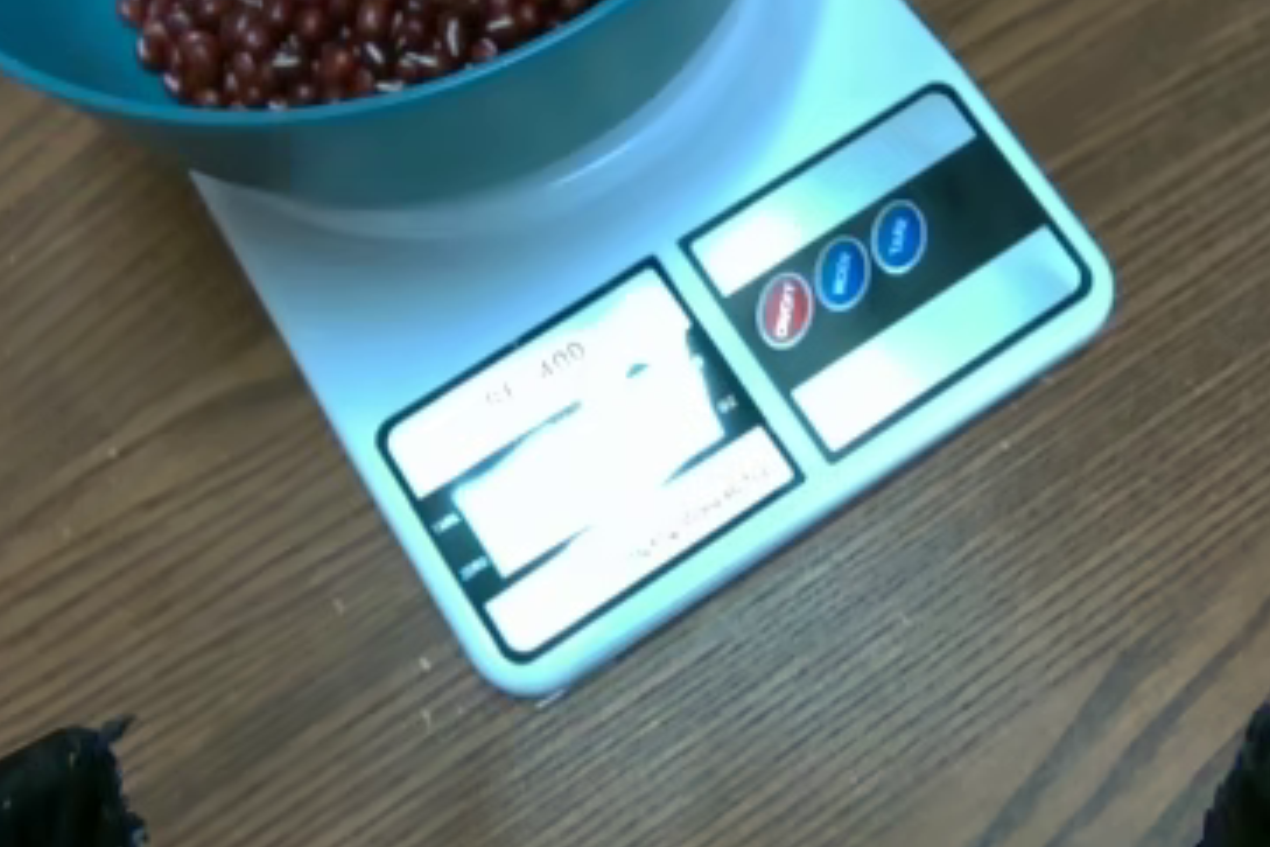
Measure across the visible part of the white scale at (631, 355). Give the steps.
True span ≈ 15.1 cm
Edge pixels: (349, 453), (966, 79)
Apparent span = sqrt((966 - 349)^2 + (453 - 79)^2) = 722 px
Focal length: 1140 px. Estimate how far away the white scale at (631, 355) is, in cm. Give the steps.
Distance = focal length * true span / apparent span = 1140 * 15.1 / 722 = 23.8 cm
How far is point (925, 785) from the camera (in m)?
0.220
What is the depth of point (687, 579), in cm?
22.1
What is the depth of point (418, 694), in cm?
23.2
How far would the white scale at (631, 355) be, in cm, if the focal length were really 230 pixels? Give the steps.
Distance = focal length * true span / apparent span = 230 * 15.1 / 722 = 4.8 cm
